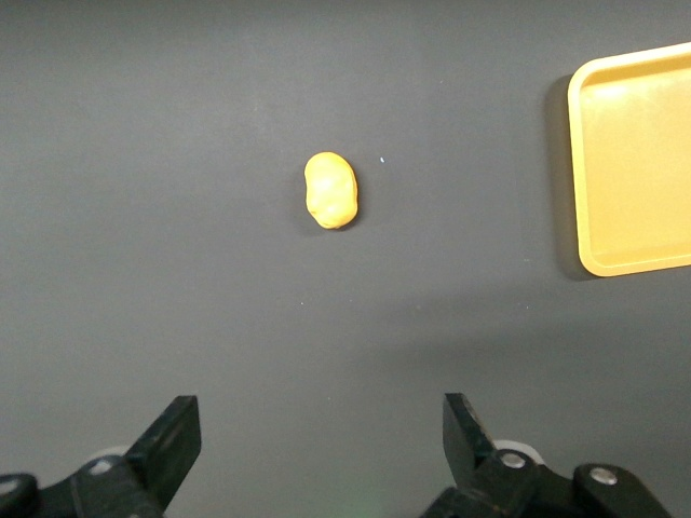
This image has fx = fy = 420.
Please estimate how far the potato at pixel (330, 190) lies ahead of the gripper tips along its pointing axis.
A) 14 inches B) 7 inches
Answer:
A
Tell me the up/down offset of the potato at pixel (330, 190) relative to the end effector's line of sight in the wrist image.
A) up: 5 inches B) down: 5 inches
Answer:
A
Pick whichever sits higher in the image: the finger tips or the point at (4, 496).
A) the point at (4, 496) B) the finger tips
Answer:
B
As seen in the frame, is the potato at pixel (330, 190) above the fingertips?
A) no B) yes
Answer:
B
